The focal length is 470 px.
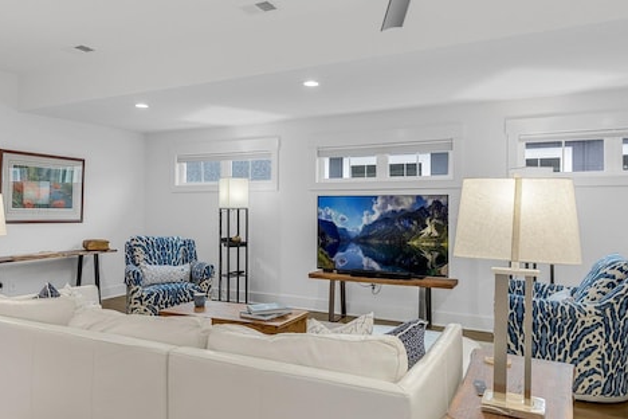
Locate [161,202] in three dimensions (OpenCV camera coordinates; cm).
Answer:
(-219, -11, 682)

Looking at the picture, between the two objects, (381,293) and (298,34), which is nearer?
(298,34)

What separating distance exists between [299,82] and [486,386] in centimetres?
293

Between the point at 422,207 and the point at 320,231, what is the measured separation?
119 cm

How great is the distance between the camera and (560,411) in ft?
5.13

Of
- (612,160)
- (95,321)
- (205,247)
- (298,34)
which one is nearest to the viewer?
(95,321)

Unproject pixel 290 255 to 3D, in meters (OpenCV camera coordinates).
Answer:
(-0.29, 0.57, 5.82)

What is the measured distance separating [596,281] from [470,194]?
2.18 meters

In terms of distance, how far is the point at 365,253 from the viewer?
5.04 m

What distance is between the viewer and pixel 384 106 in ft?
16.3

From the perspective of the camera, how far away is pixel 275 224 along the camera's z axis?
5941mm

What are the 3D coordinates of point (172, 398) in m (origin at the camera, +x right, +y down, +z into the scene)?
(-0.55, 0.73, 1.83)

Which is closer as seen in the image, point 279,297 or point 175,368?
point 175,368

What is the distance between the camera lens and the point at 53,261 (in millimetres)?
5751

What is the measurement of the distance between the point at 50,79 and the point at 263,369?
15.3 ft

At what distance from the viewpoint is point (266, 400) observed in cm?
165

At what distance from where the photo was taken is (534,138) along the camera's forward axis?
4.60m

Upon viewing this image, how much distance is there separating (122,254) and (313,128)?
3224 mm

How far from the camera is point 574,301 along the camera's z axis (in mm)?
3207

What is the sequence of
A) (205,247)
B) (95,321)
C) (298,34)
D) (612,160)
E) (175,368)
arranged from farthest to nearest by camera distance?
(205,247)
(612,160)
(298,34)
(95,321)
(175,368)

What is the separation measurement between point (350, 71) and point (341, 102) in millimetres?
1055

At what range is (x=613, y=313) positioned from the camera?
2989 mm

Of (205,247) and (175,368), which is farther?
(205,247)
